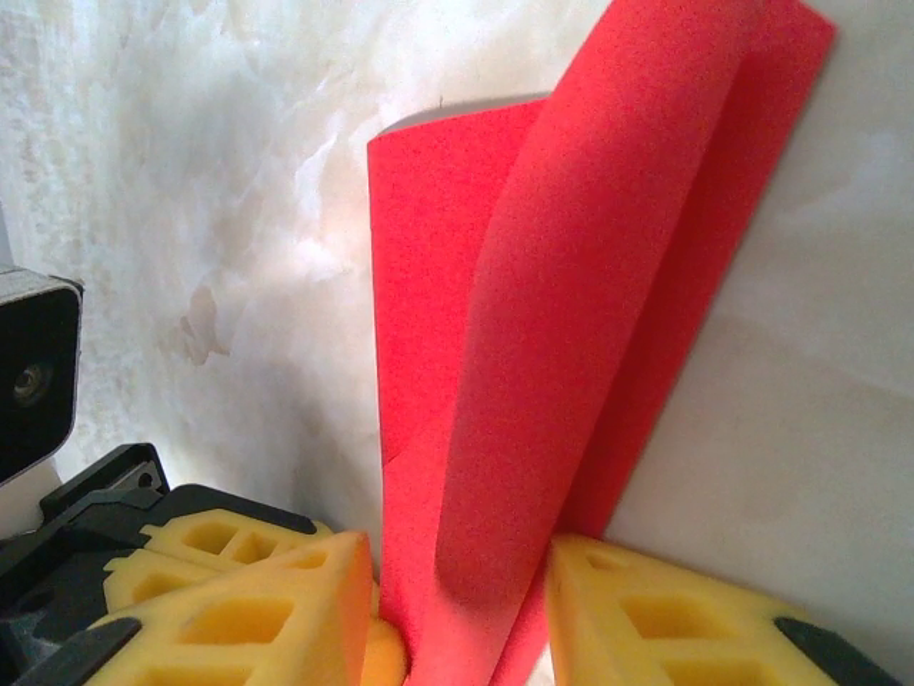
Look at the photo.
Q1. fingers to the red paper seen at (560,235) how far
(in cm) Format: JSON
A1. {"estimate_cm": 5.6}

